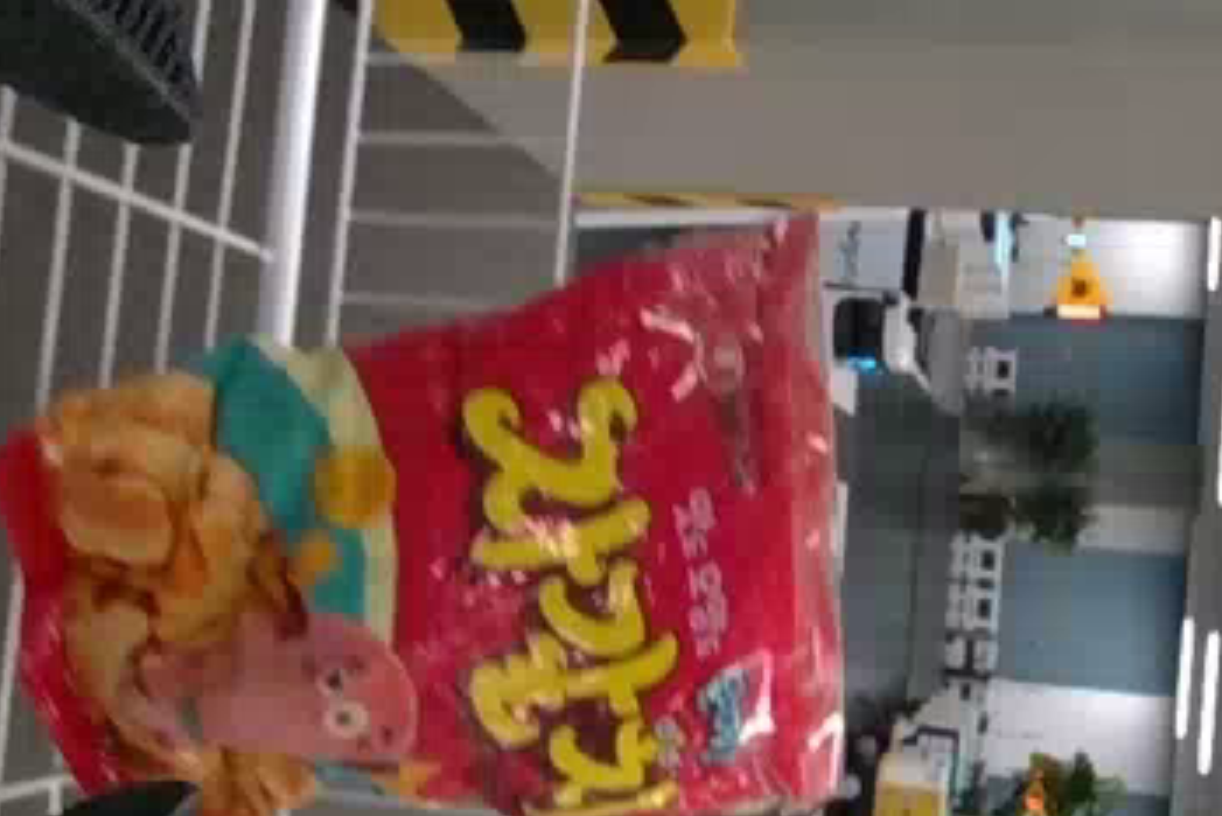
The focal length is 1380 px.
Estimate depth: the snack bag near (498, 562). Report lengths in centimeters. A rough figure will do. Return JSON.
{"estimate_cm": 34}

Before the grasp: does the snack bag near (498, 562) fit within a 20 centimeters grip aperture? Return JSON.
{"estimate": true}

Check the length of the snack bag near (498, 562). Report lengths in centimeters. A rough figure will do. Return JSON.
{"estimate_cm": 22}

